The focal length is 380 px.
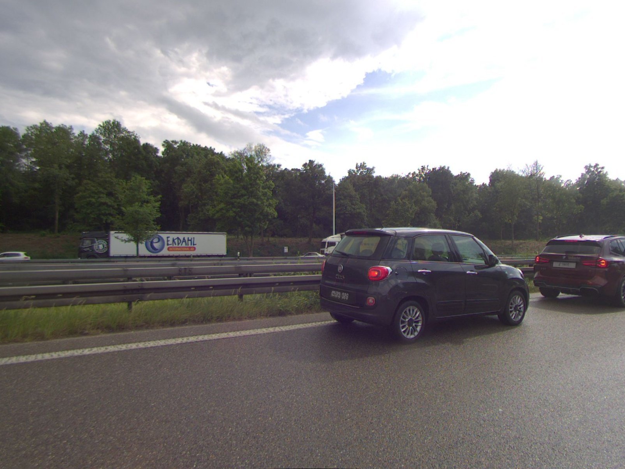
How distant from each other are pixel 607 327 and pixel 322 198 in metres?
62.6

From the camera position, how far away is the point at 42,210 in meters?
71.5

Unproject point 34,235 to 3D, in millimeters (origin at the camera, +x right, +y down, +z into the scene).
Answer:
(-41109, 106, 57162)

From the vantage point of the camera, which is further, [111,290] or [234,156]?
[234,156]

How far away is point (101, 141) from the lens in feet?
220

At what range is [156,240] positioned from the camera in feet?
156

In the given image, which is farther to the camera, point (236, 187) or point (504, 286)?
point (236, 187)

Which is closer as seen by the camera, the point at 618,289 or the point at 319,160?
the point at 618,289

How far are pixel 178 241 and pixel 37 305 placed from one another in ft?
144

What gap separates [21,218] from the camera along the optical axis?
6993 cm

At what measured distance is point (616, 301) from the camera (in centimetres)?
905

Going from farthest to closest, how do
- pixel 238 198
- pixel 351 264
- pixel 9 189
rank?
pixel 9 189 > pixel 238 198 > pixel 351 264

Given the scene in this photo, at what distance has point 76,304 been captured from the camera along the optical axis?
6.78 metres

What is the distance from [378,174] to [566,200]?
40.0 m

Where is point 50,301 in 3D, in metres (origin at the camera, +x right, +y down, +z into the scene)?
(-3.95, 0.96, 5.82)

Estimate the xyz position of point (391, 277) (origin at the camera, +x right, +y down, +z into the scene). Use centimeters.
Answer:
(109, 57, 530)

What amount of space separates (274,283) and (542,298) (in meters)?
6.77

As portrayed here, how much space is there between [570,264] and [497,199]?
254ft

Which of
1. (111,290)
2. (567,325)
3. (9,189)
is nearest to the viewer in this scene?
(111,290)

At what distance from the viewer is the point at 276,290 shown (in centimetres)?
812

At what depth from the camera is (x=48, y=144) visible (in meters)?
56.3

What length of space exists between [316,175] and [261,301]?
62.4 m

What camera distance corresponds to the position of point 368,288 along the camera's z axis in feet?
17.6
